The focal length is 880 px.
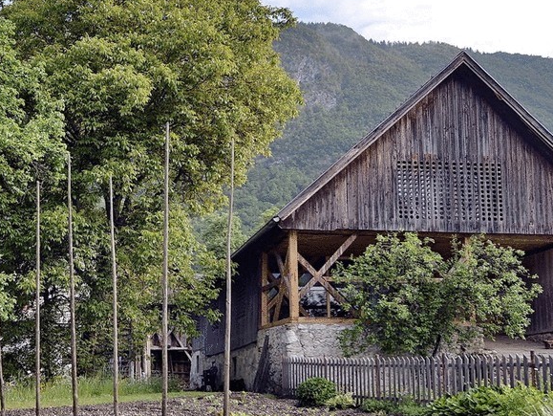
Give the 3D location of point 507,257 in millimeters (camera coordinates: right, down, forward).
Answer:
(6363, 1367, 24418)

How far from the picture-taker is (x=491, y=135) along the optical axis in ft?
89.9

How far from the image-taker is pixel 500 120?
27.7m

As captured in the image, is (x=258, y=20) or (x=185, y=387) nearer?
(x=258, y=20)

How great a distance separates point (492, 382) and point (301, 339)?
876cm

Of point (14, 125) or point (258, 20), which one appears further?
point (258, 20)

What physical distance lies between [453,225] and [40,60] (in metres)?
13.4

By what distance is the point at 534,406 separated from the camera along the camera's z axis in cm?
1244

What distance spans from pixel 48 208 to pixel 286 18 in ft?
37.2

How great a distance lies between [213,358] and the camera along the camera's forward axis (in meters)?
38.6

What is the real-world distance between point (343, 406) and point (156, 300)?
11.3 metres

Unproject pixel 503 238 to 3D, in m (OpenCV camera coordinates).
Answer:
(7.07, 0.95, 27.58)

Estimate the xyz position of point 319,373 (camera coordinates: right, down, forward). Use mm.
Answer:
(1088, 4184, 22405)

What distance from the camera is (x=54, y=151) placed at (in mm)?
25384

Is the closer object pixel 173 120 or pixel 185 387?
pixel 173 120

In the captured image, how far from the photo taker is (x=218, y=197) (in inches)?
1240

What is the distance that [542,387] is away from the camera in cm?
1552

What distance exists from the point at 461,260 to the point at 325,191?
14.3ft

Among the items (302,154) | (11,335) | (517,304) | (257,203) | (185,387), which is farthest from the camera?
(302,154)

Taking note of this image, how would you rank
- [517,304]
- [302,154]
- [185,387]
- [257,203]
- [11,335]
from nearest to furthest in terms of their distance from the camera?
[517,304] → [11,335] → [185,387] → [257,203] → [302,154]

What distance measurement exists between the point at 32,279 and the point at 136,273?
380cm

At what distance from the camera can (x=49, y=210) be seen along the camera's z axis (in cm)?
2595

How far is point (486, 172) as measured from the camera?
89.0 feet
